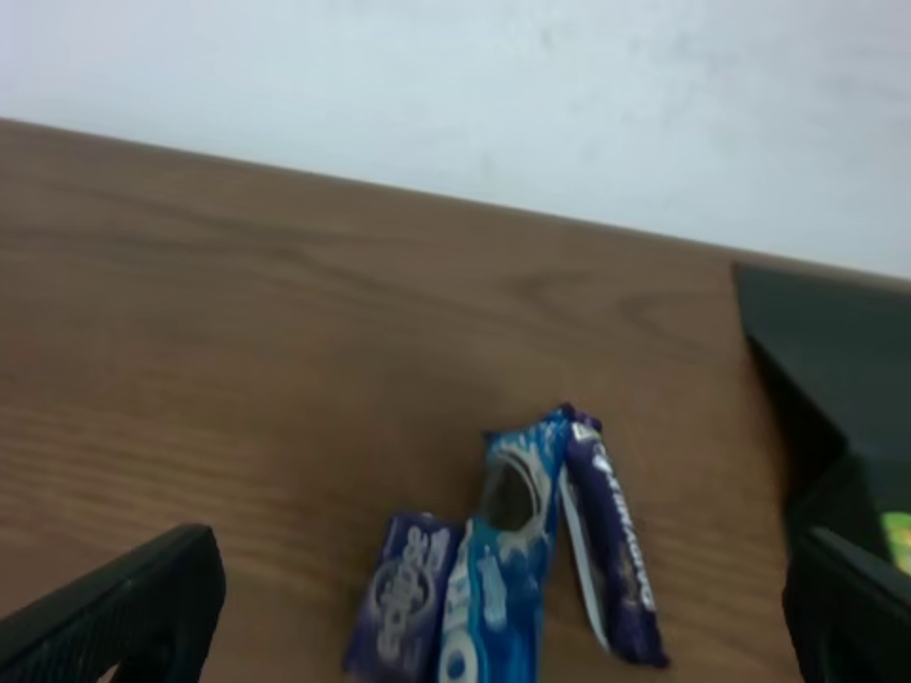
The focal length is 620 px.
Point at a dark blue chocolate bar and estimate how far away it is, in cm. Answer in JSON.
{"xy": [391, 647], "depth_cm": 27.8}
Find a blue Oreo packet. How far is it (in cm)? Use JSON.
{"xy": [498, 577], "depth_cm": 29.0}
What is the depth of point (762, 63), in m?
0.47
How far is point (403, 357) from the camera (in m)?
0.42
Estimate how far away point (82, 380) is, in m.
0.38
